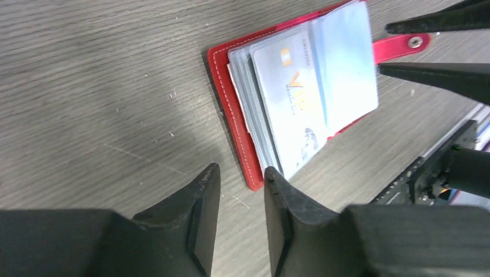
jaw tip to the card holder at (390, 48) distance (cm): 20.2
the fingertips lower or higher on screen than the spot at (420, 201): higher
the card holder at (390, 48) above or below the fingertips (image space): above
